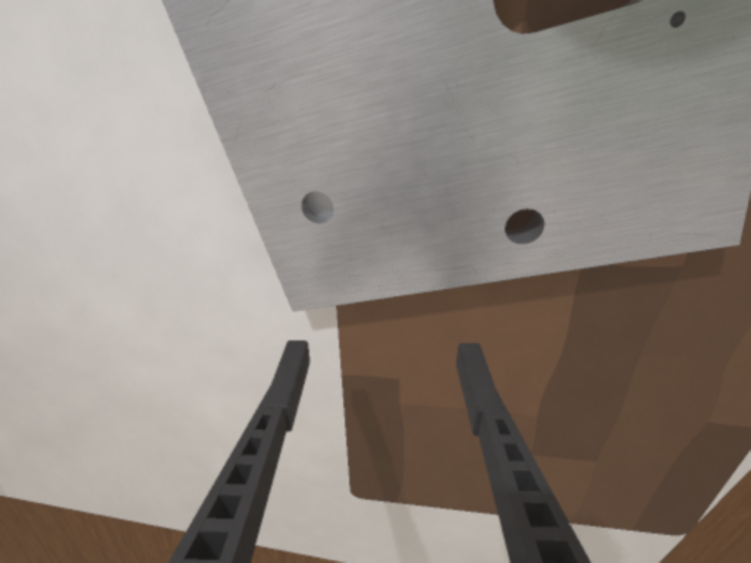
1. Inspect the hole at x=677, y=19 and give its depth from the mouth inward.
approximately 0.5 centimetres
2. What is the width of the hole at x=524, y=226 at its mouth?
approximately 1.6 centimetres
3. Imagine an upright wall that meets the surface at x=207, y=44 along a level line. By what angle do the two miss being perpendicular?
approximately 0 degrees
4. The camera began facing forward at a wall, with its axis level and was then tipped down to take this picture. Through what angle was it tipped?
approximately 60 degrees
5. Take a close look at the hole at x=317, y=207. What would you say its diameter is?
approximately 1.5 centimetres
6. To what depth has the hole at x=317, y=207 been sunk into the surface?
approximately 0.9 centimetres
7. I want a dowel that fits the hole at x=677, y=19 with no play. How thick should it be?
approximately 0.4 centimetres
